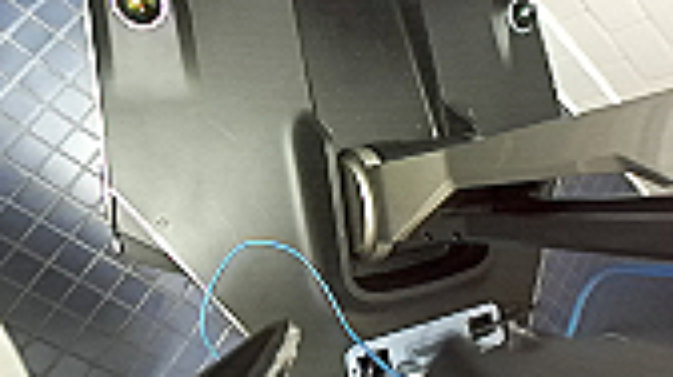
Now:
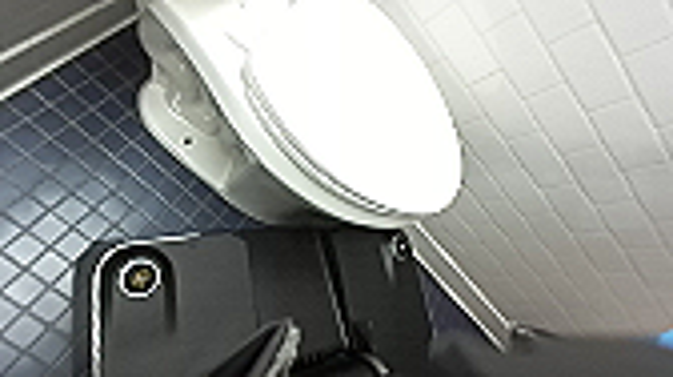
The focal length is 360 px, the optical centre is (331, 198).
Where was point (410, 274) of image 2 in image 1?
[535, 56]
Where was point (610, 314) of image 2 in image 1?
out of view
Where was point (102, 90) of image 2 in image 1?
out of view
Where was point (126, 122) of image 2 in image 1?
out of view
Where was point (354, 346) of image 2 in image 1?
[446, 134]
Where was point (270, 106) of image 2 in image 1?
out of view
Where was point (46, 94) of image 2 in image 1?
out of view
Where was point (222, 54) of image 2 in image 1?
out of view
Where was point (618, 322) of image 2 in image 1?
out of view
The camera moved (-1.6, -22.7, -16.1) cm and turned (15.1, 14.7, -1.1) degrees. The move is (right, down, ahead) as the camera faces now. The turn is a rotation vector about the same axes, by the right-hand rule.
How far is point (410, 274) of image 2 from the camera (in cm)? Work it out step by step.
Match in image 1: (535, 56)
Lens distortion: small
Corrected for the turn = (535, 56) rotated by (-15.1, -14.7, 1.1) degrees = (419, 169)
Parallax in y = 169 - 274 = -105 px
Pixels from centre = 169 - 198 = -29 px
Depth = (focal length * move down - pixels from centre * move ahead) / parallax = (360 * (-22.7) - (-29) * (-16.1)) / (-105) = (-8172 - 466.9) / (-105) = -8638.9 / (-105) = 82.3 cm
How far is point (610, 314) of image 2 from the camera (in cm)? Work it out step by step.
Match in image 1: out of view, so can't triangulate
Estimated depth: about 105.0 cm
